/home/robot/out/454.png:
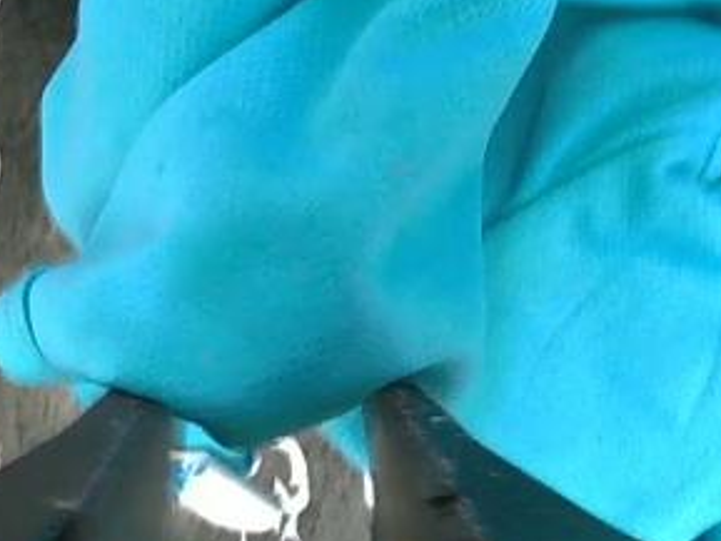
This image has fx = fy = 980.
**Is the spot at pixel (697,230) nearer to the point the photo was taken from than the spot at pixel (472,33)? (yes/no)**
no

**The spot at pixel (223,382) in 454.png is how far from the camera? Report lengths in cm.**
13.3 cm

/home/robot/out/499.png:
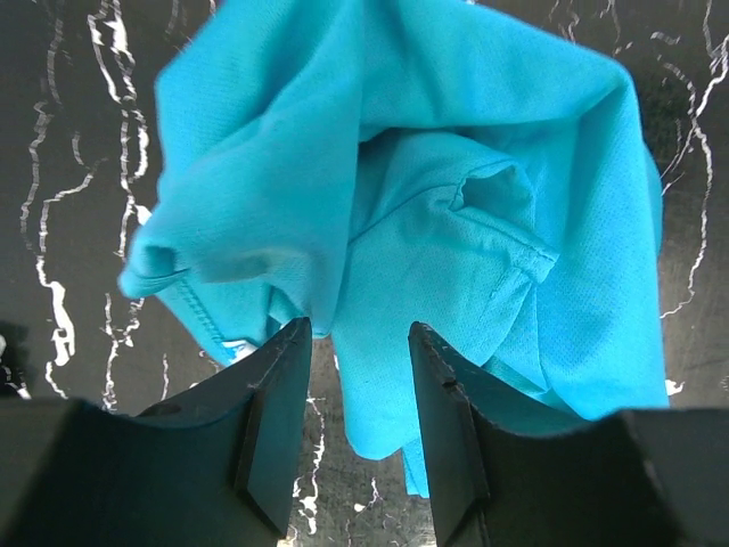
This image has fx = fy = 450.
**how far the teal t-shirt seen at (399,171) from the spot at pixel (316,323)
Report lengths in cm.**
6.8 cm

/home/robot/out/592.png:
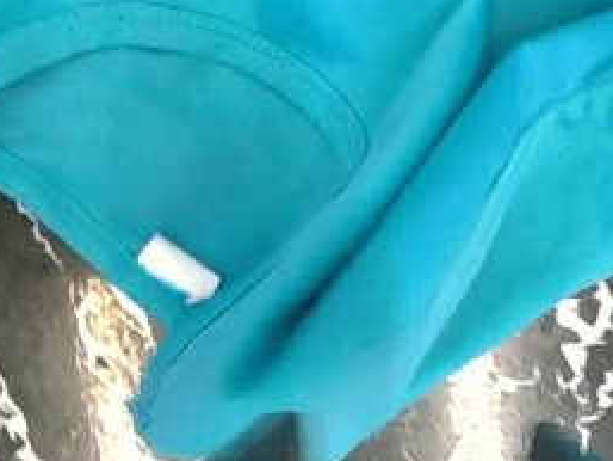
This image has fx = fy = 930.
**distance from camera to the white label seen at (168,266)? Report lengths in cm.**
32.1 cm

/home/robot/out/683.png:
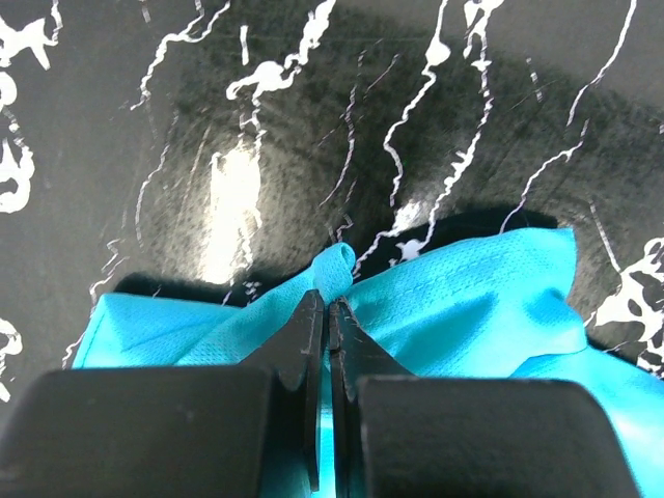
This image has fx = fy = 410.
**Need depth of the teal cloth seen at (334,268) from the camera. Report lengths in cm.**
14.4 cm

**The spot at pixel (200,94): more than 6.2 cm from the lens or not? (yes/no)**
yes

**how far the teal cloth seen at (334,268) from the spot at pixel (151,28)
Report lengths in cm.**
10.0 cm

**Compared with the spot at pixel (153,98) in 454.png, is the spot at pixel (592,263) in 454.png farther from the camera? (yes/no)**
yes

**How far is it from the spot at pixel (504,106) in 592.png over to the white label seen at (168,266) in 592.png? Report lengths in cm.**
12.3 cm

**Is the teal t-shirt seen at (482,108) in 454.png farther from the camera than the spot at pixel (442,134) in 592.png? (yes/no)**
no

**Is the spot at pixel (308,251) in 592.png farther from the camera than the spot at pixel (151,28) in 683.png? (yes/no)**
yes

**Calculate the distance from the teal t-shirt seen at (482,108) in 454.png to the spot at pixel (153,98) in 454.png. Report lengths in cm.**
4.9 cm

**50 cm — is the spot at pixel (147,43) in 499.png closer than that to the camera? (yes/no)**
yes

